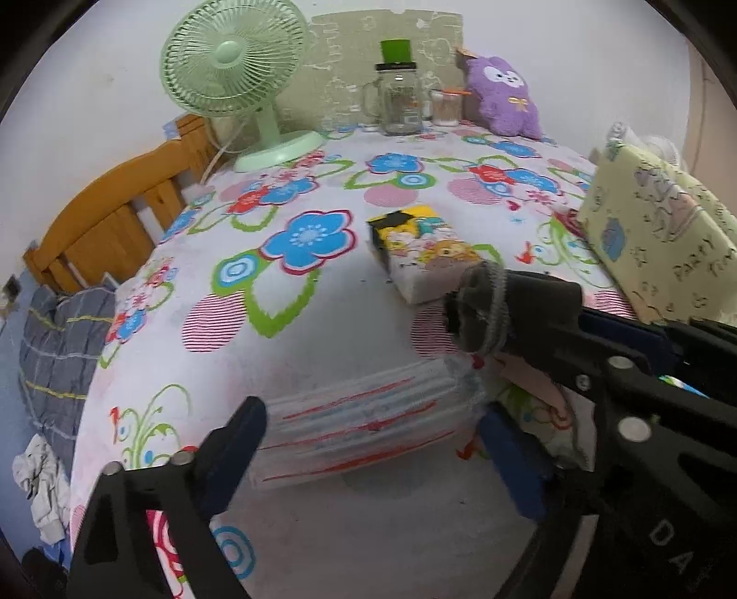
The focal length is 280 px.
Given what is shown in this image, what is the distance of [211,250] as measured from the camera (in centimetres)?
24.3

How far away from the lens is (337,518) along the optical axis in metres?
0.10

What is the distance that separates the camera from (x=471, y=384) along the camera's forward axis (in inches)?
5.06

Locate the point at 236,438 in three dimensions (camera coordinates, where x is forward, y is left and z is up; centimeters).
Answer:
(7.8, 4.3, -3.8)

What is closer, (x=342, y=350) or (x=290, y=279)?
(x=342, y=350)

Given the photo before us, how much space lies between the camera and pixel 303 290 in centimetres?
18.8

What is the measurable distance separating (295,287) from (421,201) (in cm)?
14.5

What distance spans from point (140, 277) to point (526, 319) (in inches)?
13.92

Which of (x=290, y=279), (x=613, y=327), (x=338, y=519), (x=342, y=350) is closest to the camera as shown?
(x=613, y=327)

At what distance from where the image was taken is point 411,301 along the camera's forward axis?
16.0 centimetres

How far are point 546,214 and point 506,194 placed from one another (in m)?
0.05

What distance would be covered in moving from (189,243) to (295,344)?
21.6cm

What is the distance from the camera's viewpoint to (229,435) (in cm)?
7.9

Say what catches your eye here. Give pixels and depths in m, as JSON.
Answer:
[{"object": "pouch", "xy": [502, 309], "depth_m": 0.098}, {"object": "floral tablecloth", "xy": [300, 323], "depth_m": 0.170}]

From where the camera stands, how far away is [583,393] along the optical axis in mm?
62

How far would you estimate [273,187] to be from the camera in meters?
0.32

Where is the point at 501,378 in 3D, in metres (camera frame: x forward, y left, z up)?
(0.131, -0.066, -0.029)

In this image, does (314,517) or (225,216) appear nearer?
(314,517)
